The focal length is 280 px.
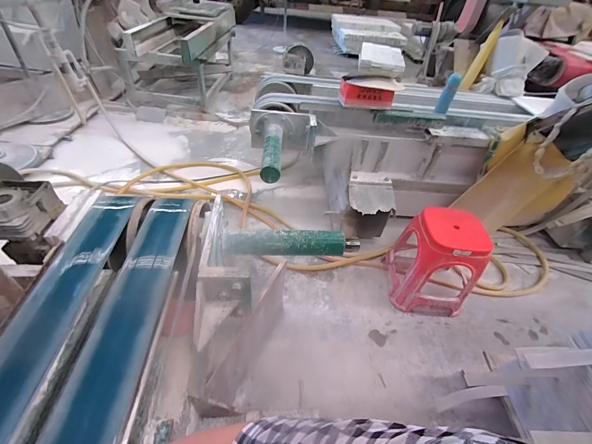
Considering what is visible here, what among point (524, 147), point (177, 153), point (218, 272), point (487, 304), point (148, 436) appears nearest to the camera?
point (148, 436)

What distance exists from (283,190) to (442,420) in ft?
5.281

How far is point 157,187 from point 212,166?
0.442 metres

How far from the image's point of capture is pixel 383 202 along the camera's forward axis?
1.598m

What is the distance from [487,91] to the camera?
1.849 m

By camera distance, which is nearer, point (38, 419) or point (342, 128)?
point (38, 419)

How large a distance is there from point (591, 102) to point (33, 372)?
187.2cm

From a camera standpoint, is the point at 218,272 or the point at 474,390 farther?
the point at 474,390

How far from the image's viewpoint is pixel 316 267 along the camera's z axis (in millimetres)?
1710

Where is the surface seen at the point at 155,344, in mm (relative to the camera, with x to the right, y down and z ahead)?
(-285, 249, 567)

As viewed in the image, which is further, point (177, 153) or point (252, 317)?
point (177, 153)

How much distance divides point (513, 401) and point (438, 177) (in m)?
1.179

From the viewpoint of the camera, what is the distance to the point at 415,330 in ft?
4.731

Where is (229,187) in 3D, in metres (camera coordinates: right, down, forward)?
(-0.521, -0.270, 2.185)

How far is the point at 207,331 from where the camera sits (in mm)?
730

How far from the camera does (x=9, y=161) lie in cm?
204.3

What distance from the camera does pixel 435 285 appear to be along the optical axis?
1645 mm

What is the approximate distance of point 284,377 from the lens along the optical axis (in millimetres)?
1175

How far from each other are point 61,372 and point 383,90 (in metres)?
1.503

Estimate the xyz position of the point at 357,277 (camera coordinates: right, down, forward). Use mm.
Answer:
(367, 333, 1665)

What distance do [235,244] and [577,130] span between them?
1.684m

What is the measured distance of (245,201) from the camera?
2014mm

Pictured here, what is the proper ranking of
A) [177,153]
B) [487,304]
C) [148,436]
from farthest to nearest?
[177,153] > [487,304] > [148,436]
